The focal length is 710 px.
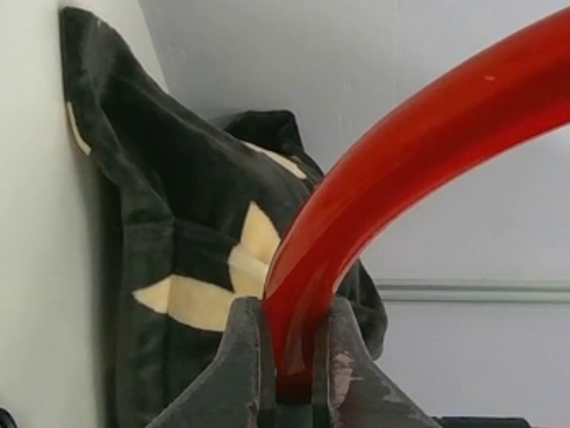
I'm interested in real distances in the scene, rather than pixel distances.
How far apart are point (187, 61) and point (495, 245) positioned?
505mm

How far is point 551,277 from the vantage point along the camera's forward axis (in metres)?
1.040

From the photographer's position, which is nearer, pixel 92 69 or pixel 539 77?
pixel 539 77

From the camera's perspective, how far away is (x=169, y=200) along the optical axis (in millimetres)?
541

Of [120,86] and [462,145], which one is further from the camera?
[120,86]

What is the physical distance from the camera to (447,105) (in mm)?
85

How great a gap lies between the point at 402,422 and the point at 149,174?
0.471m

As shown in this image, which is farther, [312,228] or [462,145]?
[312,228]

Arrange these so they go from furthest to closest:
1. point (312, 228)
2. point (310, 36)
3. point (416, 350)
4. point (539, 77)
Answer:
1. point (416, 350)
2. point (310, 36)
3. point (312, 228)
4. point (539, 77)

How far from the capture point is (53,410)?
48.2 cm

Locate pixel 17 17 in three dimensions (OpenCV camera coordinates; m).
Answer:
(-0.164, -0.120, 0.439)

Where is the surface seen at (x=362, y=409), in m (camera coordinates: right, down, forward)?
(0.010, 0.025, 0.089)

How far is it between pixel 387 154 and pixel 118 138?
46.8 centimetres

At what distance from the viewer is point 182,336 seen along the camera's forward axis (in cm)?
54.1

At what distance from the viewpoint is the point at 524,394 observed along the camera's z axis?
0.980 meters

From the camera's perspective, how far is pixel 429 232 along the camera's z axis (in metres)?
0.975

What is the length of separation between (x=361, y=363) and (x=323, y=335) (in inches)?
0.55

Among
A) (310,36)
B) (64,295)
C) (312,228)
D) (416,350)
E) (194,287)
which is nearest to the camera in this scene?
(312,228)

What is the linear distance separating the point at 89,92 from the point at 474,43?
1.283 ft

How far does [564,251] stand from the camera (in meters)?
0.986

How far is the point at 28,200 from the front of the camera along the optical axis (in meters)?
0.450

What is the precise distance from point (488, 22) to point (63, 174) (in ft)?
1.398

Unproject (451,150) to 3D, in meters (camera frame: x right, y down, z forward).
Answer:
(0.020, -0.008, 0.087)
